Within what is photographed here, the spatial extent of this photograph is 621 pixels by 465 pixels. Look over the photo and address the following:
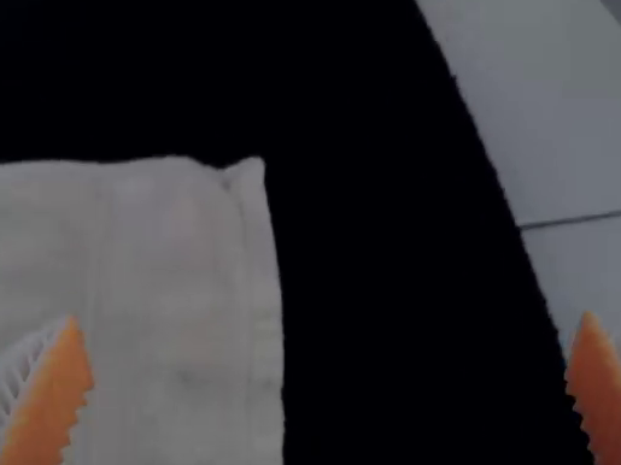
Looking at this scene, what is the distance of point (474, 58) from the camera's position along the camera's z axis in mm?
437

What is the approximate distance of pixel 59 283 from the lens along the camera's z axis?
295mm

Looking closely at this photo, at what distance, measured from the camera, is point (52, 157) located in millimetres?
340

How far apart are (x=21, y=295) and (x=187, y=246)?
87 mm

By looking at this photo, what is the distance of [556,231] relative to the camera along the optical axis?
1.169 feet

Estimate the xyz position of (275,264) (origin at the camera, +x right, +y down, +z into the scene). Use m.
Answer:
(-0.016, 0.015, 0.305)

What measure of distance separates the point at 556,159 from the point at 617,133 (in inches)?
2.53

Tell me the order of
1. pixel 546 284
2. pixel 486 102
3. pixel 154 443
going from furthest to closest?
pixel 486 102 → pixel 546 284 → pixel 154 443

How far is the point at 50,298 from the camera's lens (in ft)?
0.954

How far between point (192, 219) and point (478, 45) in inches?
9.91

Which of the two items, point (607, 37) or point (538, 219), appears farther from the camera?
point (607, 37)

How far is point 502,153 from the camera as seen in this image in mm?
388

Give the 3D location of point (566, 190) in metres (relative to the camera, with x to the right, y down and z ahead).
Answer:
(0.153, -0.025, 0.374)

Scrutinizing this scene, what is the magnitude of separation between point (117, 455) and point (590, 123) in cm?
35.3

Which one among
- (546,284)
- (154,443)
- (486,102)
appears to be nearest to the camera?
(154,443)

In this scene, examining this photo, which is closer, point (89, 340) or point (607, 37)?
point (89, 340)

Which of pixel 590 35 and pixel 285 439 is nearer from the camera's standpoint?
pixel 285 439

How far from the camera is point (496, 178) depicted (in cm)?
35.1

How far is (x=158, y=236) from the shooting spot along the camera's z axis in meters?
0.312

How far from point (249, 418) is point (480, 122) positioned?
0.239 metres

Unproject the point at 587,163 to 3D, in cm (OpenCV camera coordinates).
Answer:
(17.5, -4.4, 38.9)

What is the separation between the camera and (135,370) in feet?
0.897

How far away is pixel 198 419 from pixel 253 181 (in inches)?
4.80
